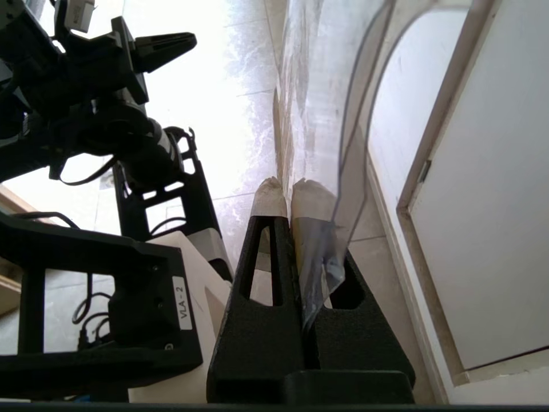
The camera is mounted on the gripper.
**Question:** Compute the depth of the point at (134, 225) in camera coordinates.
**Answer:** 56.7cm

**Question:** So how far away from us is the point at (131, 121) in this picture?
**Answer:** 47.2cm

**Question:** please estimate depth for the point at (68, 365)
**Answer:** 17.9cm

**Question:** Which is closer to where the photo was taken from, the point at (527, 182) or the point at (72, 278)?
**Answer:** The point at (527, 182)

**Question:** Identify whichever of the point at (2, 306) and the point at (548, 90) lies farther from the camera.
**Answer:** The point at (2, 306)

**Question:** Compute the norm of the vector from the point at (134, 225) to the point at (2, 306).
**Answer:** 111.6cm

